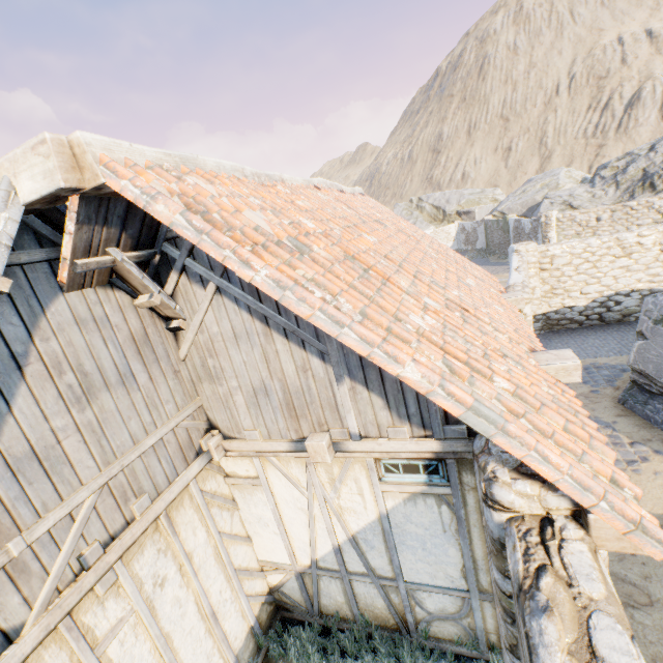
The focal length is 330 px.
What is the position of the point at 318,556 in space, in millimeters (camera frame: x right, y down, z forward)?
(-166, 2883, 4242)

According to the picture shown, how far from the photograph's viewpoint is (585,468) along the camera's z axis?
2121 mm

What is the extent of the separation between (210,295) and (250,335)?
538 mm

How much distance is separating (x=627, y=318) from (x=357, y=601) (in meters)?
12.3

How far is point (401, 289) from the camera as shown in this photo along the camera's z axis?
3283 mm

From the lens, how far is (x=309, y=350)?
310cm

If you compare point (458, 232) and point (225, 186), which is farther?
point (458, 232)

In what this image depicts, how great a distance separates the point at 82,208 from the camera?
235 cm

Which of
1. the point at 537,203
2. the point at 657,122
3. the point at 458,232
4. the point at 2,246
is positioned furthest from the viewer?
the point at 657,122

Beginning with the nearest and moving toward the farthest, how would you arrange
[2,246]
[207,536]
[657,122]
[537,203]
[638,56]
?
[2,246] < [207,536] < [537,203] < [657,122] < [638,56]

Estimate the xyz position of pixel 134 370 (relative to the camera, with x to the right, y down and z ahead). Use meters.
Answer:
(-1.86, 0.37, 3.12)

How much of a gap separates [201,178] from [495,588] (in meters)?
4.19

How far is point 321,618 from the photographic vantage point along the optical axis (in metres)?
4.60

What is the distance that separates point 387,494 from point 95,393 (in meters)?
2.96

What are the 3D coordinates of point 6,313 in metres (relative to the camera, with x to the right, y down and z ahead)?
(-2.26, -0.13, 2.30)

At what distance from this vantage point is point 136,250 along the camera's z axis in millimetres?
3047

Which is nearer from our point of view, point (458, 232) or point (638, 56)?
point (458, 232)

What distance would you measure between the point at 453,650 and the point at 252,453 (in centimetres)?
338

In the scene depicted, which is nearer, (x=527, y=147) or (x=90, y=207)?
(x=90, y=207)

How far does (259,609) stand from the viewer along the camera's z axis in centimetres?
456

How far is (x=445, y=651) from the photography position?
4.02 m

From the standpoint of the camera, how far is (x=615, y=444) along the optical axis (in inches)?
251

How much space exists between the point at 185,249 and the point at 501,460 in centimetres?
320
